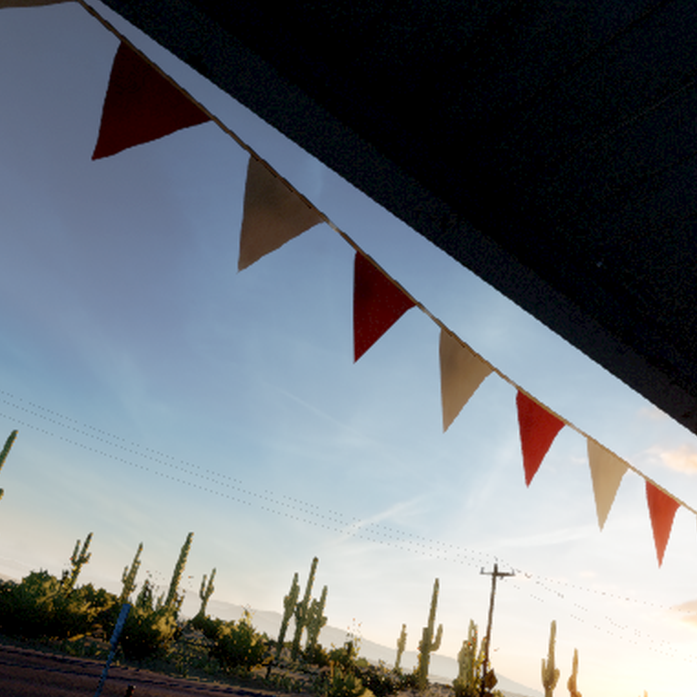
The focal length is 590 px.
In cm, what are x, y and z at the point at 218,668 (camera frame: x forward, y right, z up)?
(2054, -480, -1172)

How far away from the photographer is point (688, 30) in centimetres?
213

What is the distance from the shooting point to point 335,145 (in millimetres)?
2479

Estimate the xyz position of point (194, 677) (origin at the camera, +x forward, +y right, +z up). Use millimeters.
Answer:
(18485, -5118, -10884)

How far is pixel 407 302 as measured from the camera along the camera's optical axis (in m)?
2.33

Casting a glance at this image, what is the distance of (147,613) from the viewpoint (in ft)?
63.8

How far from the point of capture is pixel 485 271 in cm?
299

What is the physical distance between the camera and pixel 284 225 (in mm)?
2004

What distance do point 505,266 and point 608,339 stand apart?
2.68 feet

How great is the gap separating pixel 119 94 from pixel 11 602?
64.2 ft

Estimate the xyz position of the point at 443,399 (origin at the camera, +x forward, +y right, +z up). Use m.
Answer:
(2.34, 0.37, -0.21)

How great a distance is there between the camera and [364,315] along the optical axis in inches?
85.2

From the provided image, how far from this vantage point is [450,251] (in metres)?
2.91

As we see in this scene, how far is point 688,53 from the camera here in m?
2.20
